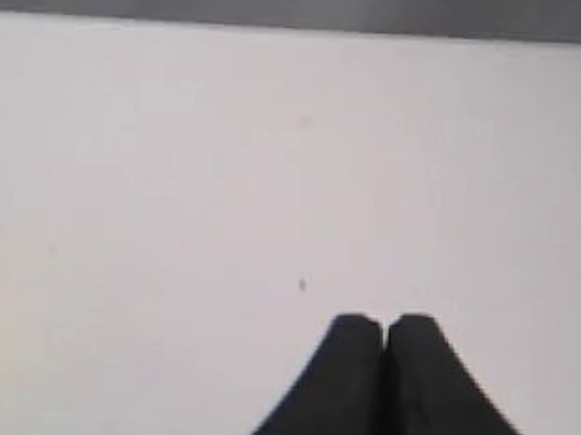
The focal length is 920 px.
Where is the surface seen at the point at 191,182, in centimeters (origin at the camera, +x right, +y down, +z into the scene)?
(-5.4, -2.0, 51.3)

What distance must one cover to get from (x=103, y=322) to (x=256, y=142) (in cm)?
17.1

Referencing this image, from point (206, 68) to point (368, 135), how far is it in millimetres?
135

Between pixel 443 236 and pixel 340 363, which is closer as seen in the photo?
pixel 340 363

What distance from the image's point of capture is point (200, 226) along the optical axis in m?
0.478

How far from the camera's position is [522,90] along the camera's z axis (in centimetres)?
62.6

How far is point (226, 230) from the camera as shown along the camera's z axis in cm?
47.7

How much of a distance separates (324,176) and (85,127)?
147mm

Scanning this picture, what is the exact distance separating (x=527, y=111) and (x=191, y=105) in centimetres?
22.0

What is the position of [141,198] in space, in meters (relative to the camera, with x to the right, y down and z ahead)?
(-0.079, -0.010, 0.498)

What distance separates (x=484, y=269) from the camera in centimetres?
45.6

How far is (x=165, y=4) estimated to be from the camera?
120.0cm

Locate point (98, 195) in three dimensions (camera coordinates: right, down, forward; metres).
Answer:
(-0.101, -0.012, 0.500)

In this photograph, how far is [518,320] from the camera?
0.426 metres

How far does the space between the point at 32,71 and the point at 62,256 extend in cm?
20.2

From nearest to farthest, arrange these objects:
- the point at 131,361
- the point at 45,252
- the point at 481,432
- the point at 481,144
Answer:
the point at 481,432, the point at 131,361, the point at 45,252, the point at 481,144

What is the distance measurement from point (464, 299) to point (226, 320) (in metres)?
0.113

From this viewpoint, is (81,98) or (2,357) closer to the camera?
(2,357)

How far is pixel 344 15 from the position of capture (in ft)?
3.960

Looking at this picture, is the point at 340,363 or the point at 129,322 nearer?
the point at 340,363

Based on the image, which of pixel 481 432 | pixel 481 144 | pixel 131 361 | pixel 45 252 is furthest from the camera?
pixel 481 144

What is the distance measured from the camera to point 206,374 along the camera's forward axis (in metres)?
0.393

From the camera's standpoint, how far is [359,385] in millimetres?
96
